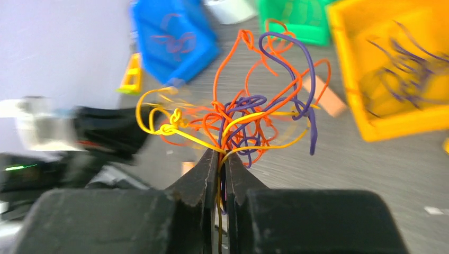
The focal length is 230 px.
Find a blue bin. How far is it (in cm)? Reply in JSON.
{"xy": [178, 47], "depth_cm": 60.4}
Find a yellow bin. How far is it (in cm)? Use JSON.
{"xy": [362, 18], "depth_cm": 31.2}
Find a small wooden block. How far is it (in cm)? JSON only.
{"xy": [331, 103], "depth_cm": 34.4}
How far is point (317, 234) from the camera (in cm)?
3.1
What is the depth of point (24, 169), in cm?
28.2
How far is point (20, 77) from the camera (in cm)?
62.3
